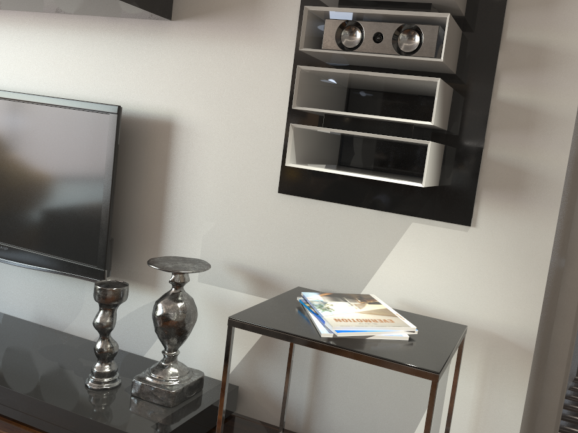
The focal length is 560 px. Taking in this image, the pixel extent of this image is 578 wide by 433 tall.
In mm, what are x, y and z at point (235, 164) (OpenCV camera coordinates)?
(-195, -194, 2136)

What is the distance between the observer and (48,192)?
237cm

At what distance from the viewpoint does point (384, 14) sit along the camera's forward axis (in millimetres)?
1632

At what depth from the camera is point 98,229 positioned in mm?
2267

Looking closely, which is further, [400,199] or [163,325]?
[163,325]

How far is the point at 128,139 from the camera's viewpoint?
7.71 feet

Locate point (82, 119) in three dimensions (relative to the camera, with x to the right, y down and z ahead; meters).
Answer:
(-0.79, -0.37, 2.26)

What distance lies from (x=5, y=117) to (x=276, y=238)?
1.26 m

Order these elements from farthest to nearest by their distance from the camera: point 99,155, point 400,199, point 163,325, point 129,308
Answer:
point 129,308 → point 99,155 → point 163,325 → point 400,199

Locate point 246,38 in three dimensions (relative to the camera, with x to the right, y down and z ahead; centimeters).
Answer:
(-15, -65, 208)

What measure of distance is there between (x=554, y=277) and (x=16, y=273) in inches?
89.5

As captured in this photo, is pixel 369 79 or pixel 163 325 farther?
pixel 163 325

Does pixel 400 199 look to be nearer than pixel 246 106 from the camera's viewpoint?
Yes

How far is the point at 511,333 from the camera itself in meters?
1.73

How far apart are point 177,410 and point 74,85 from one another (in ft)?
4.59

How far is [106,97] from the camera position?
93.8 inches

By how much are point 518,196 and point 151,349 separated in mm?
1568

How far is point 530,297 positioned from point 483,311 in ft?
0.51

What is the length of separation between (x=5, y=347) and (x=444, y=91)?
1944 millimetres

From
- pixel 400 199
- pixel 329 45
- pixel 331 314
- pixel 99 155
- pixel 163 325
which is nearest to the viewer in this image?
pixel 331 314

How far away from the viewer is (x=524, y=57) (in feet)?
5.43

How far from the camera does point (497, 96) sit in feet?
5.57

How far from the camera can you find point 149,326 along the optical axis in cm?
237
